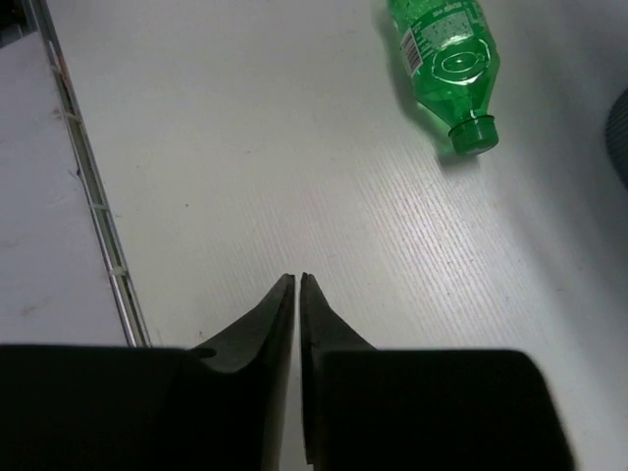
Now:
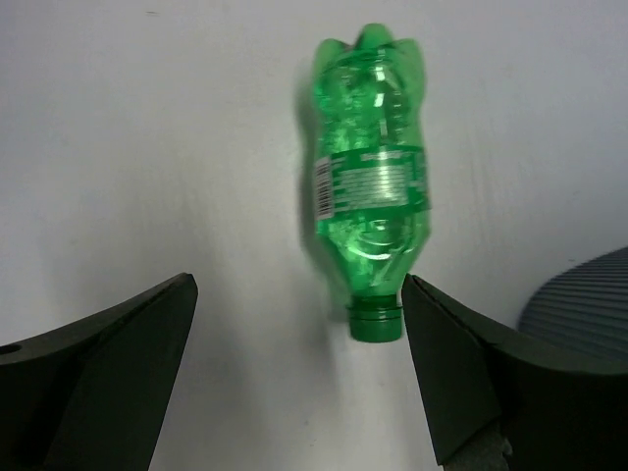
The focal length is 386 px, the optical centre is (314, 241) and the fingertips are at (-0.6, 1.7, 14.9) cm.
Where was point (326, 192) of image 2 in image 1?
[414, 51]
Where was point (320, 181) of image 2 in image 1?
[408, 48]
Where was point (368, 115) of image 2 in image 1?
out of view
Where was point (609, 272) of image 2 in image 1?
out of view
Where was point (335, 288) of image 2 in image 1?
[438, 140]
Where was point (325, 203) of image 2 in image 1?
[415, 59]
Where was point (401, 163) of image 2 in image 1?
[463, 9]
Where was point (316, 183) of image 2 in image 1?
[405, 54]
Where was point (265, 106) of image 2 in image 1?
[356, 32]
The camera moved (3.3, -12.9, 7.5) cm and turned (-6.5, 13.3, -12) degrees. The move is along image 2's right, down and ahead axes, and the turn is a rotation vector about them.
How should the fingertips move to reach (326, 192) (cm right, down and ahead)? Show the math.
In image 1: (414, 51)
Lens distortion: small
With the camera's turn undone = (414, 51) rotated by (6.5, -13.3, 12) degrees = (368, 20)
Disparity in y = 20 - 192 = -172 px
Pixels from centre = 20 - 241 = -221 px
Depth = (focal length × move down - pixels from centre × move ahead) / disparity = (386 × (-12.9) - (-221) × 7.5) / (-172) = (-4979.4 - (-1657.5)) / (-172) = -3321.9 / (-172) = 19.3 cm
Right of the camera = (x - centre x) × depth / focal length = (326 - 314) × 19.3 / 386 = 0.6 cm
Down from the camera = (y - centre y) × depth / focal length = (192 - 241) × 19.3 / 386 = -2.5 cm
Offset = (right, down, depth) - fingertips = (0.6, -2.5, 19.3) - (-0.6, 1.7, 14.9) = (1.2, -4.2, 4.4) cm
Between the fingers? no
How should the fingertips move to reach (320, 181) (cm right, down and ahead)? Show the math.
In image 1: (408, 48)
Lens distortion: small
With the camera's turn undone = (408, 48) rotated by (6.5, -13.3, 12) degrees = (363, 15)
Disparity in y = 15 - 181 = -166 px
Pixels from centre = 15 - 241 = -226 px
Depth = (focal length × move down - pixels from centre × move ahead) / disparity = (386 × (-12.9) - (-226) × 7.5) / (-166) = (-4979.4 - (-1695)) / (-166) = -3284.4 / (-166) = 19.8 cm
Right of the camera = (x - centre x) × depth / focal length = (320 - 314) × 19.8 / 386 = 0.3 cm
Down from the camera = (y - centre y) × depth / focal length = (181 - 241) × 19.8 / 386 = -3.1 cm
Offset = (right, down, depth) - fingertips = (0.3, -3.1, 19.8) - (-0.6, 1.7, 14.9) = (0.9, -4.8, 4.9) cm
Between the fingers? no
